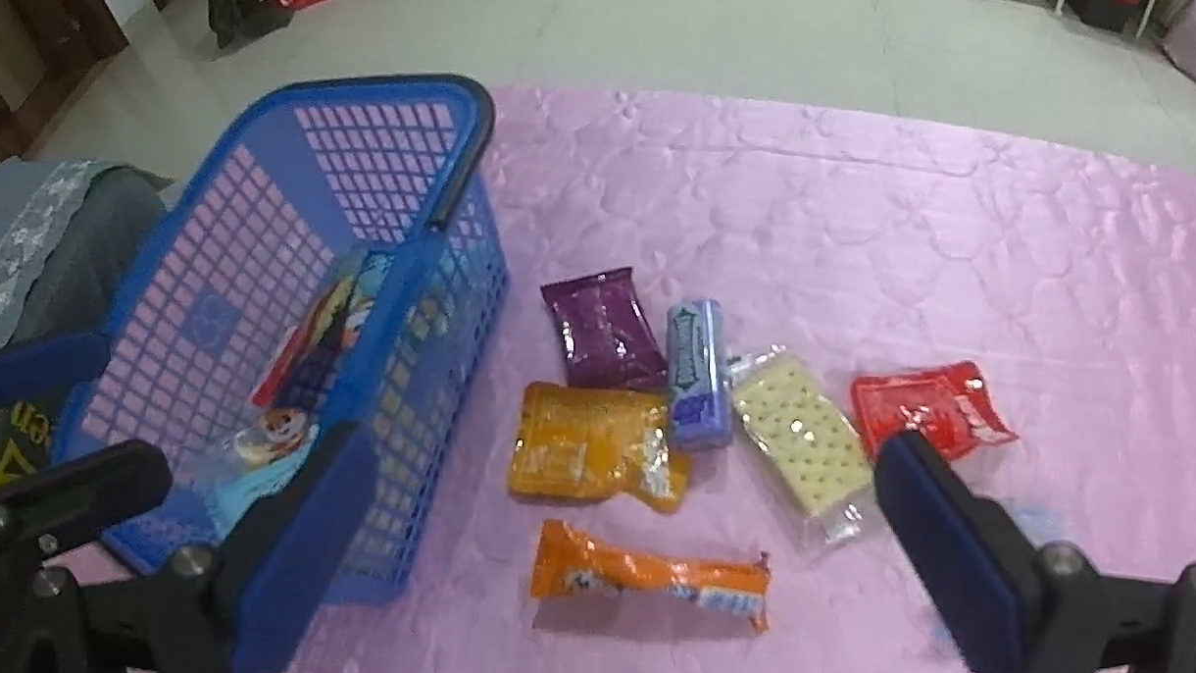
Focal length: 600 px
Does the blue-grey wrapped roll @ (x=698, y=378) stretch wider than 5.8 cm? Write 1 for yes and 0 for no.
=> 0
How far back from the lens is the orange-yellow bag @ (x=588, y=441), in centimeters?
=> Close to 28.4 cm.
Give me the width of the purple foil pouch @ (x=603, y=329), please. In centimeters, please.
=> Maybe 4.9 cm.
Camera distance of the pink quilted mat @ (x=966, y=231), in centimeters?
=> I'd say 34.0 cm.
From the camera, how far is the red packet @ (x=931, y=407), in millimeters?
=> It's 267 mm away.
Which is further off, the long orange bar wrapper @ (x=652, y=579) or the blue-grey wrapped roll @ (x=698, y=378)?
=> The blue-grey wrapped roll is further.
